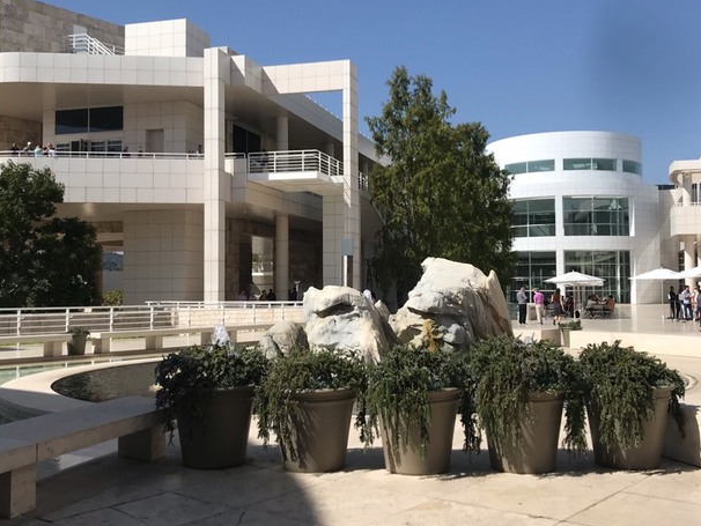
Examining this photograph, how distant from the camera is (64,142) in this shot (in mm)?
38838

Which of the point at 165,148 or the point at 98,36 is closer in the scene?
the point at 165,148

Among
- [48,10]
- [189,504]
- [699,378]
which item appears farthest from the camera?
[48,10]

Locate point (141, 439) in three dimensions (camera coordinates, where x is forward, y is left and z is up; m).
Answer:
(7.00, 2.08, -1.76)

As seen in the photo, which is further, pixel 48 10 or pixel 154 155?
pixel 48 10

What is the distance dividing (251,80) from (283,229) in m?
8.76

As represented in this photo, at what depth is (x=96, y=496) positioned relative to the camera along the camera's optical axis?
587 cm

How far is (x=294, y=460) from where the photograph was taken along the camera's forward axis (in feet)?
20.9

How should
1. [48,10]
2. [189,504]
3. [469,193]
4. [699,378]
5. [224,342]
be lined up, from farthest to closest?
[48,10]
[469,193]
[699,378]
[224,342]
[189,504]

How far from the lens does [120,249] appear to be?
56516 millimetres

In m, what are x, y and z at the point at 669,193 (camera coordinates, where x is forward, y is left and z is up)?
(58.82, -27.69, 6.04)

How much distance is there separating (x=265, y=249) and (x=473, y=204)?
18.0m

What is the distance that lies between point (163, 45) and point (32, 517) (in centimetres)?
3625

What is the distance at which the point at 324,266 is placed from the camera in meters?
36.9

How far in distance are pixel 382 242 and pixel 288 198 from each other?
19.7 ft

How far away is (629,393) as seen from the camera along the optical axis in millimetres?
5808

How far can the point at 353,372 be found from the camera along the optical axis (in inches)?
250

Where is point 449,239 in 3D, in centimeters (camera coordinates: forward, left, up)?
(3418, -493, 116)

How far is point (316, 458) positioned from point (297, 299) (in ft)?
102

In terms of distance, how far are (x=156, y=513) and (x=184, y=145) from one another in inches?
1324

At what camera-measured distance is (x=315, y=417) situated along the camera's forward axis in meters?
6.22

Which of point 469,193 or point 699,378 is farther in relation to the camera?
point 469,193

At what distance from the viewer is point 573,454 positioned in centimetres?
657
